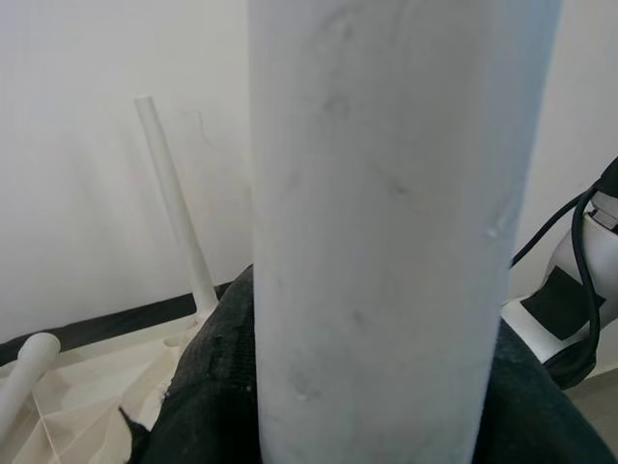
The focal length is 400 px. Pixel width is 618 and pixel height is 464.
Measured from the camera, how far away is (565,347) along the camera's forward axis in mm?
290

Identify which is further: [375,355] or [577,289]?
[577,289]

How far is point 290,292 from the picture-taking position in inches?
2.60

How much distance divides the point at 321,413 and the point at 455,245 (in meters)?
0.034

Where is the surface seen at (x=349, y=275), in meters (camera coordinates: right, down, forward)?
(0.006, 0.006, 0.063)

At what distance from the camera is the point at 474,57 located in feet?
0.173

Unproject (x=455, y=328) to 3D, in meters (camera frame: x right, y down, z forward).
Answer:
(0.024, 0.016, 0.066)

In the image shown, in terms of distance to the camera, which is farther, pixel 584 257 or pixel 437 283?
pixel 584 257

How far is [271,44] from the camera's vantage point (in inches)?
2.21

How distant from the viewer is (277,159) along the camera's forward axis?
0.062 m

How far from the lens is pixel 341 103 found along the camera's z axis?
0.055 meters

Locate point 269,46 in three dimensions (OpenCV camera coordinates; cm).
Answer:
(-0.6, -2.7, 5.6)

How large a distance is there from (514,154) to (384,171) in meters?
0.021

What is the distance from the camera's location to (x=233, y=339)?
6.7 centimetres

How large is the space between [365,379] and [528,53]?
0.179 ft

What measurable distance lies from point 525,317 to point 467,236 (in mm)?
295

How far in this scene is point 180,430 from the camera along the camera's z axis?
5.7cm

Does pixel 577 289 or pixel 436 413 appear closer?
pixel 436 413

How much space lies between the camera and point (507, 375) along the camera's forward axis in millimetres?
69
